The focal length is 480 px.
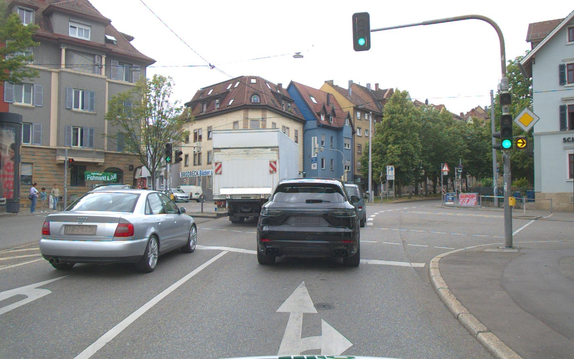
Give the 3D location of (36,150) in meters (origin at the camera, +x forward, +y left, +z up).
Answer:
(41.64, 22.02, 2.15)

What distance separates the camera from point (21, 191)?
24.6m

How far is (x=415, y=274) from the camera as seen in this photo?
8279 mm

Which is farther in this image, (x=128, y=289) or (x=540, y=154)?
(x=540, y=154)

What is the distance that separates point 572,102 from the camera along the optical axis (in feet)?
119

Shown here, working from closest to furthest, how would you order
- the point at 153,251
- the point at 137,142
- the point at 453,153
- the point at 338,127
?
the point at 153,251, the point at 137,142, the point at 453,153, the point at 338,127

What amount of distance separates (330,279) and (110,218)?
3.54 meters

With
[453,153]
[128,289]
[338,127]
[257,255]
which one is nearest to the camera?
[128,289]

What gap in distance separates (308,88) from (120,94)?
36.8 m

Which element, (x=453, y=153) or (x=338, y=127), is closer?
(x=453, y=153)

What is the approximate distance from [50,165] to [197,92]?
33.9 metres

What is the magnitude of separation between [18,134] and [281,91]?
47.6 meters

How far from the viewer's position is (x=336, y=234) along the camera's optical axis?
8.28 meters

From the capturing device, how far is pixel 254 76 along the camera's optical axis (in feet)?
212

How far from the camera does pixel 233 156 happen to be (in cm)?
1781

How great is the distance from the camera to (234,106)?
2430 inches

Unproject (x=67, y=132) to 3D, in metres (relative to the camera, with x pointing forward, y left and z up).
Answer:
(42.65, 19.82, 3.72)

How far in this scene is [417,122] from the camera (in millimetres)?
61596

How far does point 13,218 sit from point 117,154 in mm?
25459

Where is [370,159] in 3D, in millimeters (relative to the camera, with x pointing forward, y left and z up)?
(55866, -9164, 1849)

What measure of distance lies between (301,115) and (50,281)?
63916 mm

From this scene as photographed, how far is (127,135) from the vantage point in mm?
44463

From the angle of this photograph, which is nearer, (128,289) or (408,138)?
(128,289)
